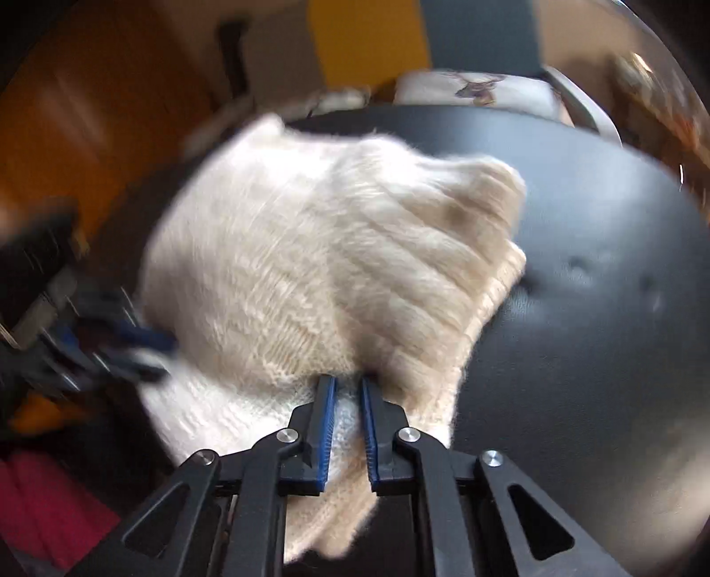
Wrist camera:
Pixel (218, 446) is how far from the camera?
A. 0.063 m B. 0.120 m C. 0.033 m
B
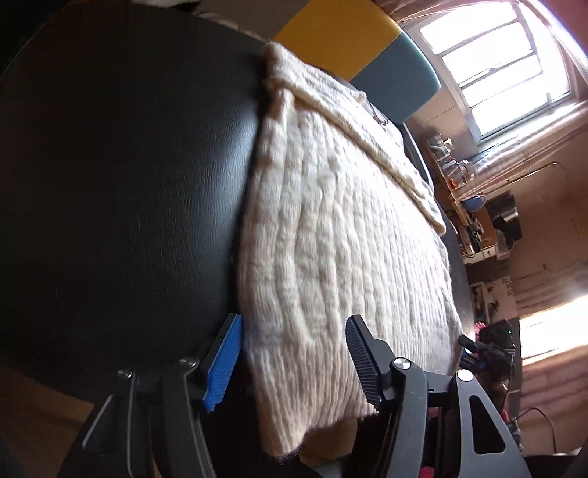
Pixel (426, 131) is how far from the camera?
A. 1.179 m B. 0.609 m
A
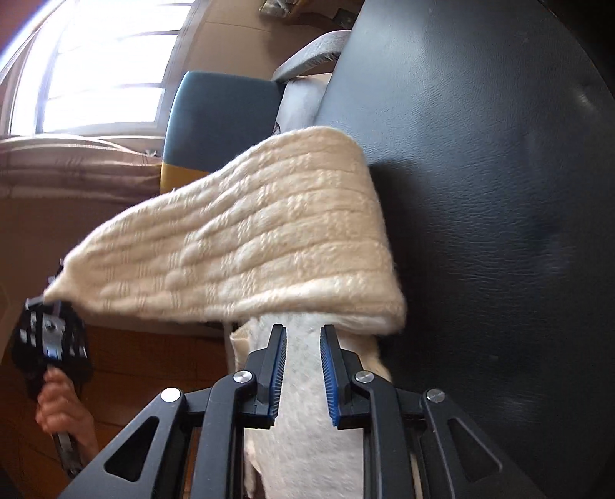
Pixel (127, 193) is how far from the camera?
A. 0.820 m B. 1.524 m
A
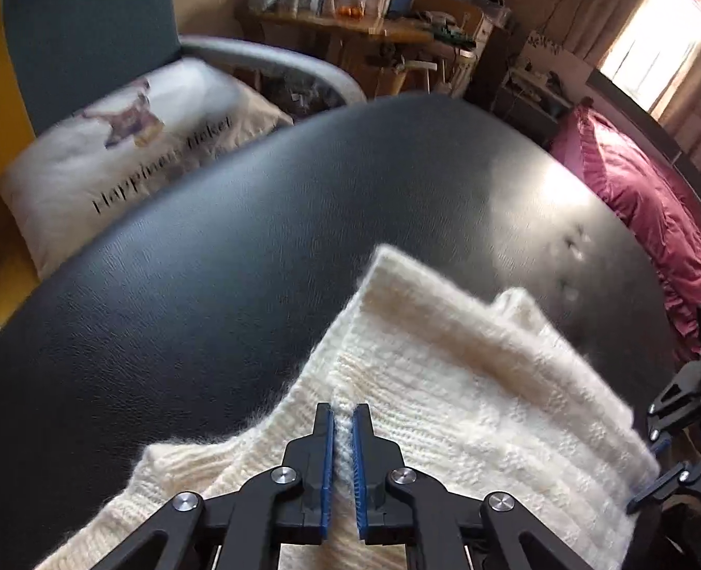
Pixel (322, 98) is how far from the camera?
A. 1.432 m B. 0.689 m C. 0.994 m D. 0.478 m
D
